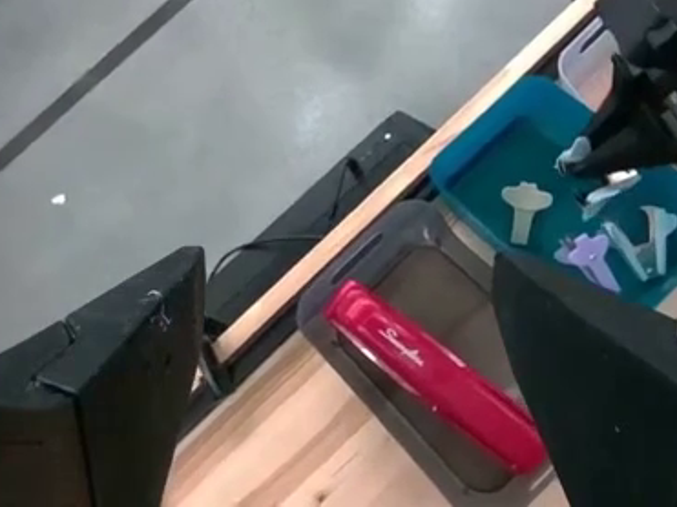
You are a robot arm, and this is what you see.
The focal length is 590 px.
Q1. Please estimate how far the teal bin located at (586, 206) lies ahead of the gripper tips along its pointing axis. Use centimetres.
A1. 35 centimetres.

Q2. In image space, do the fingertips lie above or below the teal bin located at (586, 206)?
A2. Below.

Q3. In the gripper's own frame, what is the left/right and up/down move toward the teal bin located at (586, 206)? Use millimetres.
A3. Right: 225 millimetres / down: 127 millimetres.

